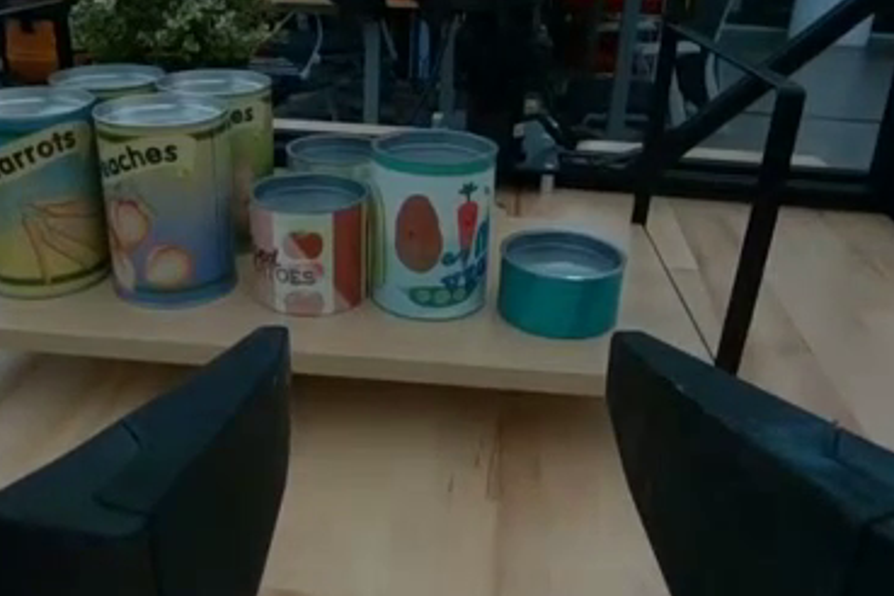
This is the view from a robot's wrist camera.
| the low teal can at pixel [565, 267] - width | 59 millimeters |
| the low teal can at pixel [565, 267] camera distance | 398 millimeters |
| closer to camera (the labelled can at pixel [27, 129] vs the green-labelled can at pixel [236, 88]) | The labelled can |
